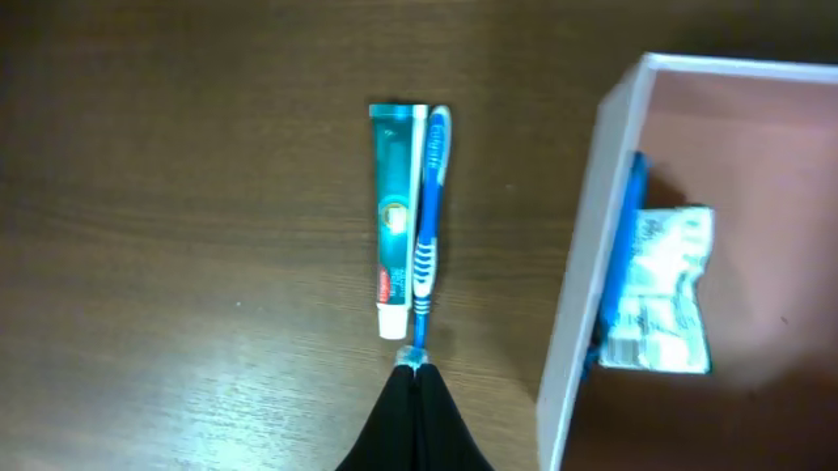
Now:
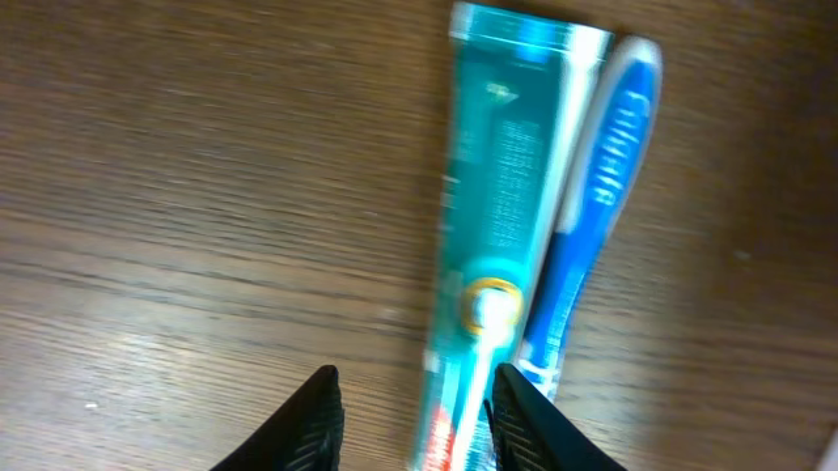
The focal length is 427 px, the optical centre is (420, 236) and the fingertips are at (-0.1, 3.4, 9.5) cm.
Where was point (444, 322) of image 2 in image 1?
[382, 230]
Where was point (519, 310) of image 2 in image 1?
[410, 218]
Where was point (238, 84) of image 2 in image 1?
[300, 147]
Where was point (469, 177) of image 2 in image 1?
[382, 166]
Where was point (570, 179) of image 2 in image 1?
[422, 162]
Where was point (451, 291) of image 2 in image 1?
[379, 212]
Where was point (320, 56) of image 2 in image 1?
[327, 131]
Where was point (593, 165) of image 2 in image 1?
[428, 154]
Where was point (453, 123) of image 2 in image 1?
[374, 147]
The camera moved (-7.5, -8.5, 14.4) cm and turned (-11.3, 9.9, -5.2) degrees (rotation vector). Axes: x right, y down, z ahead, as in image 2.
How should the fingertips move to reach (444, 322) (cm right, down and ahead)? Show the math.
In image 1: (382, 230)
Lens distortion: small
Without the rotation = (382, 230) rotated by (11.3, -9.9, 5.2) degrees = (308, 136)
Shift in y = 136 - 322 = -186 px
Pixels from centre = 136 - 236 = -100 px
Depth = (focal length × move down - pixels from centre × move ahead) / shift = (427 × (-8.5) - (-100) × 14.4) / (-186) = (-3629.5 - (-1440)) / (-186) = -2189.5 / (-186) = 11.8 cm
Right of the camera = (x - centre x) × depth / focal length = (444 - 420) × 11.8 / 427 = 0.7 cm
Down from the camera = (y - centre y) × depth / focal length = (322 - 236) × 11.8 / 427 = 2.4 cm
Offset = (right, down, depth) - fingertips = (0.7, 2.4, 11.8) - (-0.1, 3.4, 9.5) = (0.8, -1.0, 2.3) cm
Would closing now pinch that exact spot? no
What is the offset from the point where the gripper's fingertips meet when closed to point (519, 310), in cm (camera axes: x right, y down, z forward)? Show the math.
In image 1: (410, 218)
Lens distortion: small
Without the rotation = (410, 218) rotated by (11.3, -9.9, 5.2) degrees = (339, 126)
Shift in y = 126 - 310 = -184 px
Pixels from centre = 126 - 236 = -110 px
Depth = (focal length × move down - pixels from centre × move ahead) / shift = (427 × (-8.5) - (-110) × 14.4) / (-184) = (-3629.5 - (-1584)) / (-184) = -2045.5 / (-184) = 11.1 cm
Right of the camera = (x - centre x) × depth / focal length = (519 - 420) × 11.1 / 427 = 2.6 cm
Down from the camera = (y - centre y) × depth / focal length = (310 - 236) × 11.1 / 427 = 1.9 cm
Offset = (right, down, depth) - fingertips = (2.6, 1.9, 11.1) - (-0.1, 3.4, 9.5) = (2.7, -1.5, 1.6) cm
Would closing now pinch that exact spot? no
